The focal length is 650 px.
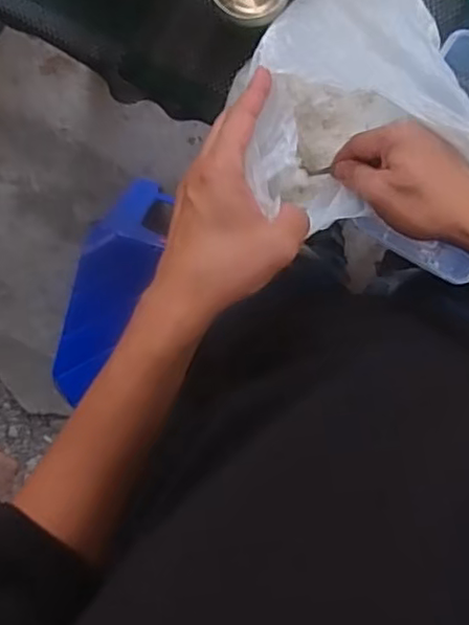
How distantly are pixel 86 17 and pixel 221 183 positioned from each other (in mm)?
354

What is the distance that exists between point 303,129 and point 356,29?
0.363 ft

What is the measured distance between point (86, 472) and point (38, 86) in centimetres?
109.3

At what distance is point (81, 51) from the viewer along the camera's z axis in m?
0.63

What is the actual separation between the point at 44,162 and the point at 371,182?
1.02 m

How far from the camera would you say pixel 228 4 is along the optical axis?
52.3 cm

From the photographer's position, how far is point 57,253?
4.409 feet

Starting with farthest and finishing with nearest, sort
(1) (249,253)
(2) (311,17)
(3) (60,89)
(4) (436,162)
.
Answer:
(3) (60,89)
(2) (311,17)
(4) (436,162)
(1) (249,253)

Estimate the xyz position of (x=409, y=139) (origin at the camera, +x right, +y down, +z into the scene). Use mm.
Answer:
(125, -124, 449)

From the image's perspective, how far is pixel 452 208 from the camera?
0.43 meters

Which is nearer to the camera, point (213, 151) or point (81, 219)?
point (213, 151)

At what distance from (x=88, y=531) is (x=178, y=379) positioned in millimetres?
97

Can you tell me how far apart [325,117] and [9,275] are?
3.232ft

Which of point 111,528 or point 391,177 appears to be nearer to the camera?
point 111,528

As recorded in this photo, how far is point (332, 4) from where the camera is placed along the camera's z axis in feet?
1.71

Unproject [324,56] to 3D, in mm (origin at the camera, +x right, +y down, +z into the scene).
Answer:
(68, -197, 474)

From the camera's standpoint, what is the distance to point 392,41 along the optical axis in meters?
0.49

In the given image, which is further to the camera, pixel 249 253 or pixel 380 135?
pixel 380 135

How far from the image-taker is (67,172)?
1.32 meters

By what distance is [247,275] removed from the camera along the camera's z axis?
1.238 feet

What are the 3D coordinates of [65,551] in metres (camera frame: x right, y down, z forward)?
(-0.095, 0.132, 0.387)

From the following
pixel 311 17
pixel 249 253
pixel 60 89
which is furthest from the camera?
pixel 60 89

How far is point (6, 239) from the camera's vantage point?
1.36 meters
